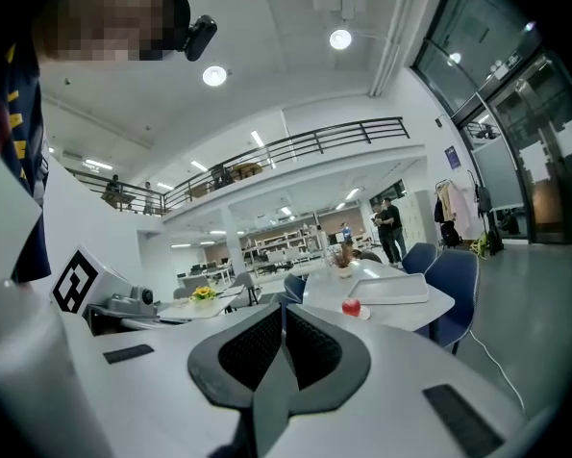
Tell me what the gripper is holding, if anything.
The gripper isn't holding anything.
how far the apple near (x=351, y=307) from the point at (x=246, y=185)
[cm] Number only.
329
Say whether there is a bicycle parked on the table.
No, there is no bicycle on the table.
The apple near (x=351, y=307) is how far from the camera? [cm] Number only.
51
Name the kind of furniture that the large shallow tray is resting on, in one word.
Table
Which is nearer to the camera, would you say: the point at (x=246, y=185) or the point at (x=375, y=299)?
point at (x=375, y=299)
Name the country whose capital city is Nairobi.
Kenya
